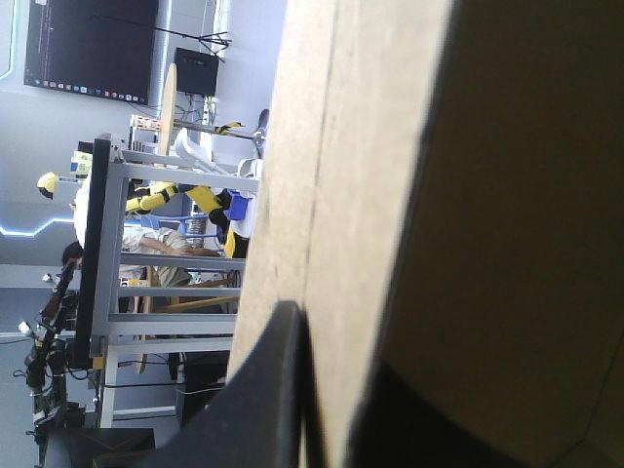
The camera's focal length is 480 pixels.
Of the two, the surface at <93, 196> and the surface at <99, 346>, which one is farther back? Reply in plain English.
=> Probably the surface at <99, 346>.
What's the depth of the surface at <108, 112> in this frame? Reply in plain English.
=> Estimated at 5.01 meters.
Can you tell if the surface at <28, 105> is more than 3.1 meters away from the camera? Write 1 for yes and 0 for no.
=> 1
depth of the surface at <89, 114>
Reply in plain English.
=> Roughly 4.96 meters from the viewpoint.
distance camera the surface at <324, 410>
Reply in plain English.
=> The camera is 0.08 meters from the surface at <324, 410>.
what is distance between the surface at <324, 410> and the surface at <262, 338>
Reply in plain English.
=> My estimate is 0.02 meters.
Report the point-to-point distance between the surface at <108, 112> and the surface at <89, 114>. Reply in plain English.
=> That's roughly 0.19 meters.
